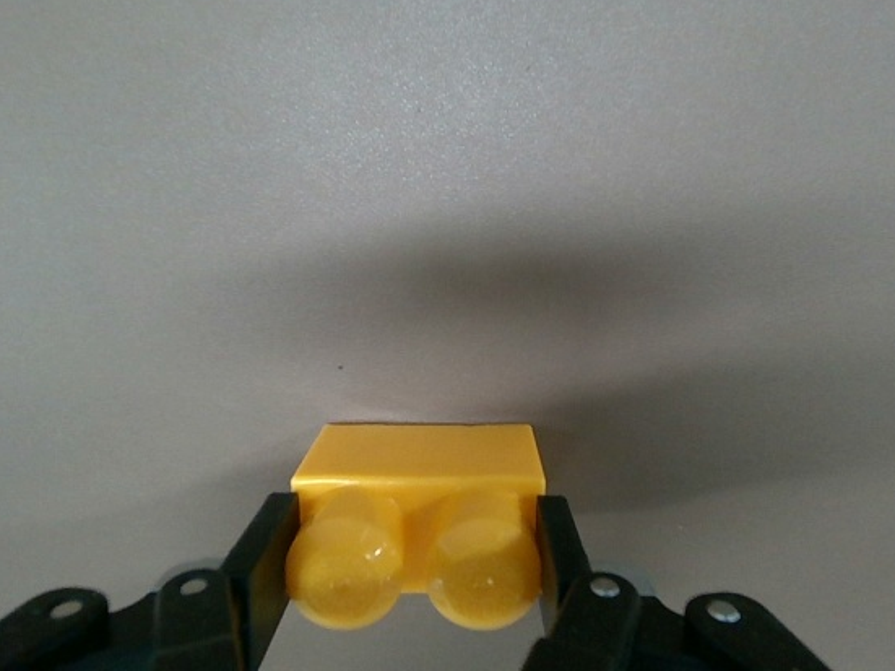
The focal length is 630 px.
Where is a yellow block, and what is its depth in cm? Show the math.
Location: (410, 507)
Edge pixels: (302, 526), (533, 526)
Span in pixels = 533 - 302 = 231 px
Actual span ≈ 5.3 cm
Depth = focal length * actual span / span in pixels = 630 * 5.3 / 231 = 14.5 cm
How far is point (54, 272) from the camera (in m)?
0.187
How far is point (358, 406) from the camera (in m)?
0.190
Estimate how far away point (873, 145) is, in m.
0.171
